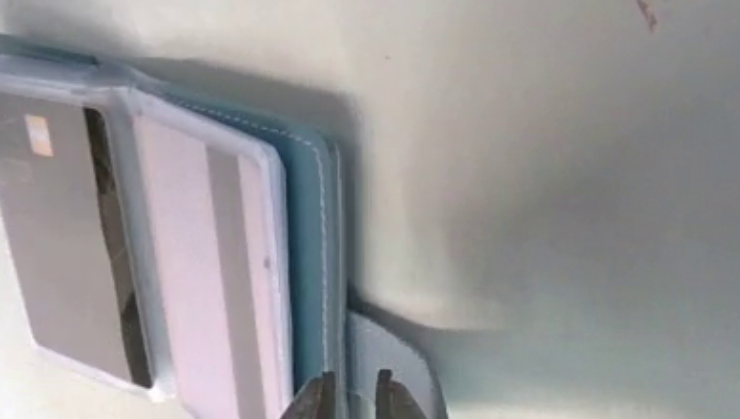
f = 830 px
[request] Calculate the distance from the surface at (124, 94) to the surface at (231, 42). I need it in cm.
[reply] 3.3 cm.
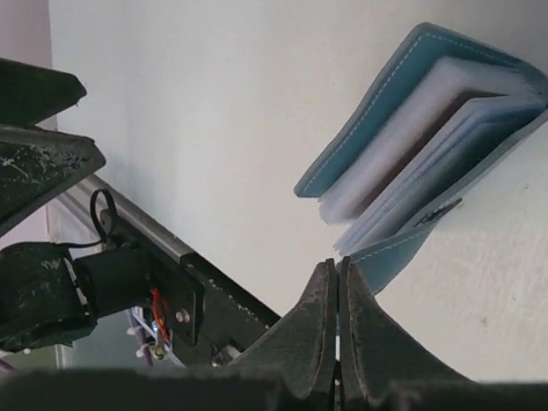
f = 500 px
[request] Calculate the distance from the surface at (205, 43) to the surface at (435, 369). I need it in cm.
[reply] 36.5 cm.
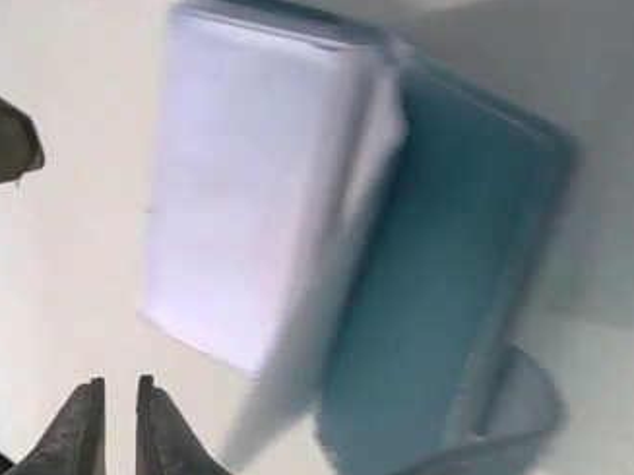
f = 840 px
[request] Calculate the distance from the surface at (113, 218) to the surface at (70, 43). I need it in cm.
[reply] 7.1 cm.
